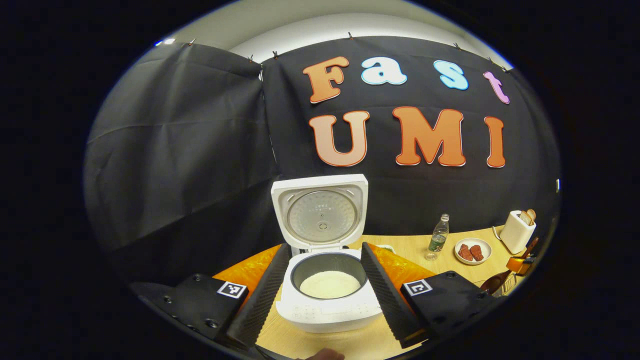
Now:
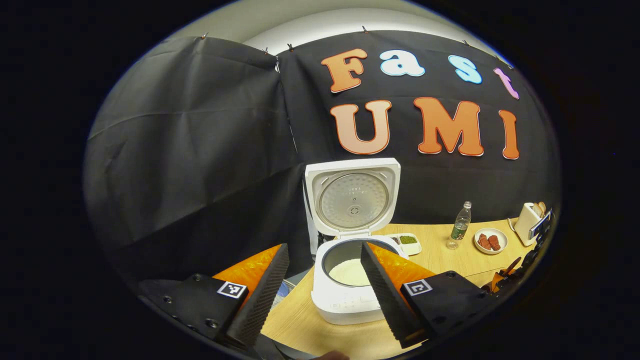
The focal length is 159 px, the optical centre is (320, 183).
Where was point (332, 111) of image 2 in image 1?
[310, 122]
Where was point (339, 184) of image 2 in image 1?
[305, 201]
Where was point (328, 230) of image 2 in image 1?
[298, 244]
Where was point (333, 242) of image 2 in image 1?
[303, 256]
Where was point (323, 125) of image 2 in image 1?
[302, 136]
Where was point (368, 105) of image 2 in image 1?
[346, 116]
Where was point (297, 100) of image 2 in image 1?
[277, 110]
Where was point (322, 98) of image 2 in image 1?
[302, 109]
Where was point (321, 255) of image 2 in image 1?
[290, 268]
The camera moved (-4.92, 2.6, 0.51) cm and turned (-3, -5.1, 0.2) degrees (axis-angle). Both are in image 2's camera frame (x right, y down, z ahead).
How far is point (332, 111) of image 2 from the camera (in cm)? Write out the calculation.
In image 1: (310, 122)
Lens distortion: too large to triangulate
Depth ≈ 82.5 cm
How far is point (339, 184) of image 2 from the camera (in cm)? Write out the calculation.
In image 1: (305, 201)
Lens distortion: small
Without the rotation = (305, 201) rotated by (3, 5.1, -0.2) degrees = (319, 193)
Parallax in x = 319 - 339 = -20 px
Pixels from centre = 319 - 320 = -1 px
Depth = (focal length * move right - pixels from centre * move ahead) / parallax = (159 * (-4.92) - (-1) * 0.51) / (-20) = (-782.28 - (-0.51)) / (-20) = -781.77 / (-20) = 39.1 cm
